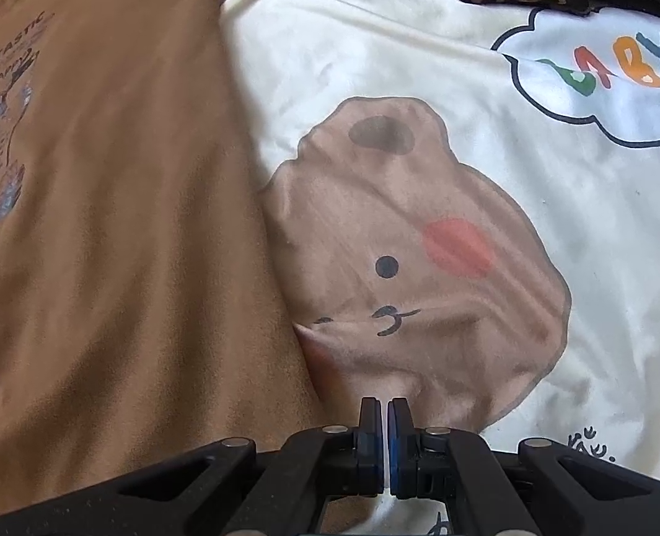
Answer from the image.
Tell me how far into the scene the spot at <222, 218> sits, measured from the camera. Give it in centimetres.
About 23.2 centimetres.
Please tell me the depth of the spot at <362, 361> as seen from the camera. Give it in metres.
It's about 0.202 metres away.
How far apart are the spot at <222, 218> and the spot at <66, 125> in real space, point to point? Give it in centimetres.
16.0 centimetres
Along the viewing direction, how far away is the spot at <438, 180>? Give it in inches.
Estimated at 8.9 inches.
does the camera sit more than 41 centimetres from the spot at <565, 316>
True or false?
false
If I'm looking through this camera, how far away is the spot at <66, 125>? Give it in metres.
The spot at <66, 125> sits about 0.278 metres away.
